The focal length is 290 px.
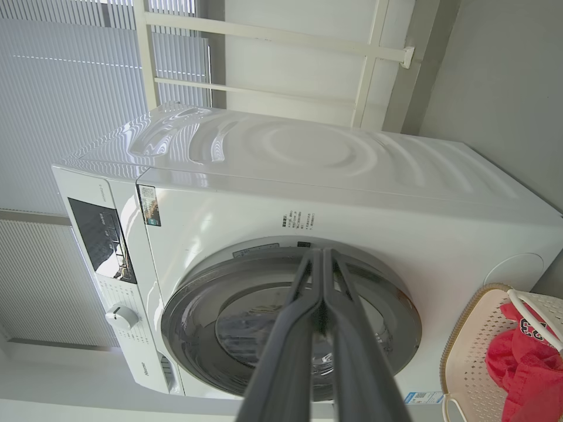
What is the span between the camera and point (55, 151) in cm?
136.8

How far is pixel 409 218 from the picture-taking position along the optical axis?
1.271 ft

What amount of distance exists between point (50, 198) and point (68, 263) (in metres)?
0.39

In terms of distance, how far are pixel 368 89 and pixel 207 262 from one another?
0.97 m

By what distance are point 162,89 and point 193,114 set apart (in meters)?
0.70

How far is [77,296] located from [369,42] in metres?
2.05

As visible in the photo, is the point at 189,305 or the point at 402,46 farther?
the point at 402,46

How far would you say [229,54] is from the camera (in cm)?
109.6

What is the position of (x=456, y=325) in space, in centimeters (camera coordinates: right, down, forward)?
(31.1, 20.6, 47.9)

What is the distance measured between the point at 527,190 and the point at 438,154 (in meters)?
0.18

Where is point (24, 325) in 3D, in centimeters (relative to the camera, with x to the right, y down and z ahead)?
(-166.7, 74.6, 196.0)

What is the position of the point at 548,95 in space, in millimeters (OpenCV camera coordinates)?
(484, -213, 463)

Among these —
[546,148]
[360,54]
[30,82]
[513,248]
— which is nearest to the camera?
[513,248]

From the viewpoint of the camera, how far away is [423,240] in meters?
0.41

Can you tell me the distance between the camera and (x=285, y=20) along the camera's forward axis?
1.03m

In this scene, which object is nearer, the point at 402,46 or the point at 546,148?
the point at 546,148

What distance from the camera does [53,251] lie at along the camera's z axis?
1.63 meters

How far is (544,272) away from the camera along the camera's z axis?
419 millimetres

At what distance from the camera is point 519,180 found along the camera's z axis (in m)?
0.53

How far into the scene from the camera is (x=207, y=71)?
3.742 feet

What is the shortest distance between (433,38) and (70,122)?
4.810ft

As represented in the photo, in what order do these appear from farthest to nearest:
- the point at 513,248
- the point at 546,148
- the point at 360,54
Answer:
1. the point at 360,54
2. the point at 546,148
3. the point at 513,248

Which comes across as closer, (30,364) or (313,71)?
(313,71)
